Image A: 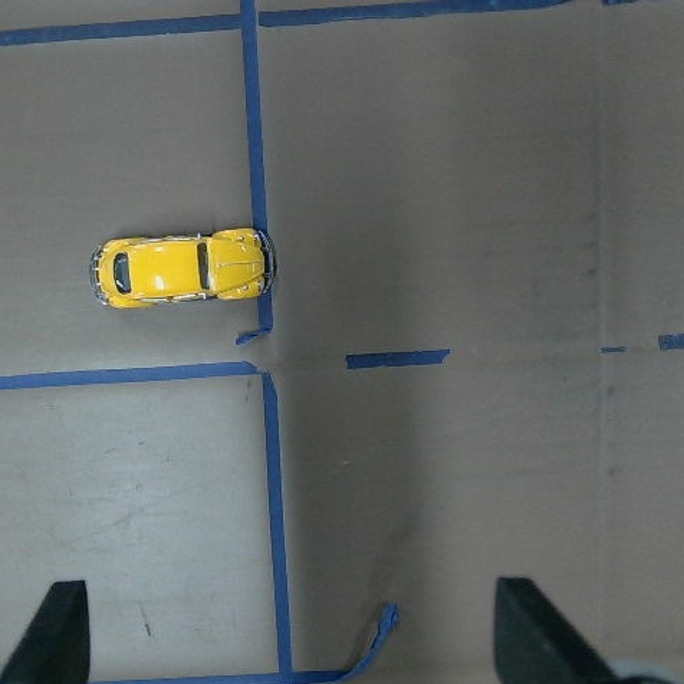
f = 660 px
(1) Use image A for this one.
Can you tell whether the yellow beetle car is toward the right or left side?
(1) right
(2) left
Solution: 2
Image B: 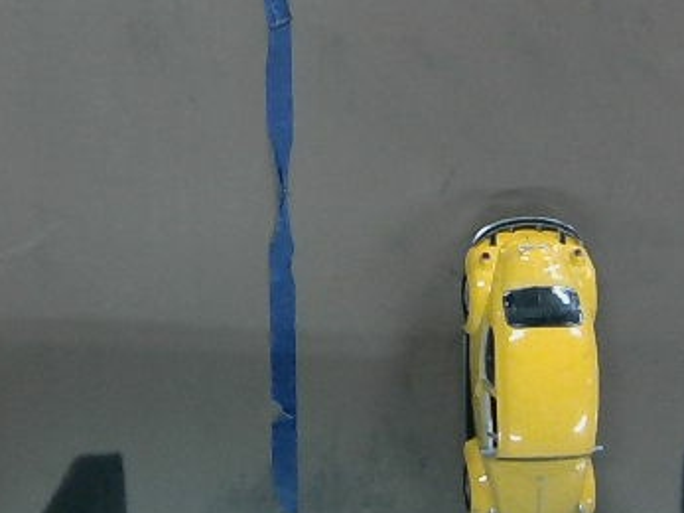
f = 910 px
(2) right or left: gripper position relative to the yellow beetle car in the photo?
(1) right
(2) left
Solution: 2
